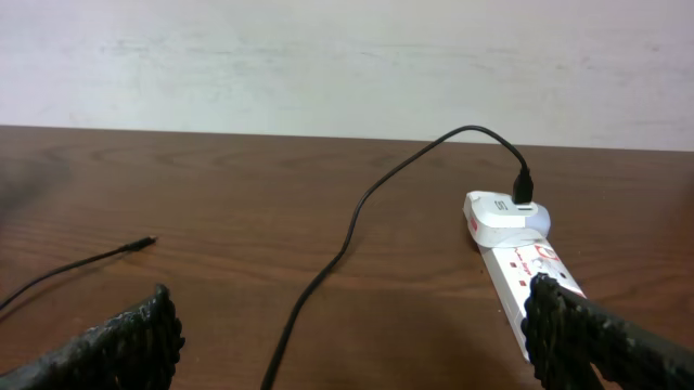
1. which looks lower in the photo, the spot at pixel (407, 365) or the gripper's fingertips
The spot at pixel (407, 365) is lower in the photo.
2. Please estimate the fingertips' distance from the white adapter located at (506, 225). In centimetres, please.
About 27.3 cm straight-line.
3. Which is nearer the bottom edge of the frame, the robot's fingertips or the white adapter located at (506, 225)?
The robot's fingertips are nearer the bottom of the frame than the white adapter located at (506, 225).
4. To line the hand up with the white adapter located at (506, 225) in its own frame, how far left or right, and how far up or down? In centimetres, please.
Move the gripper 14.8 cm right and 9.0 cm down.
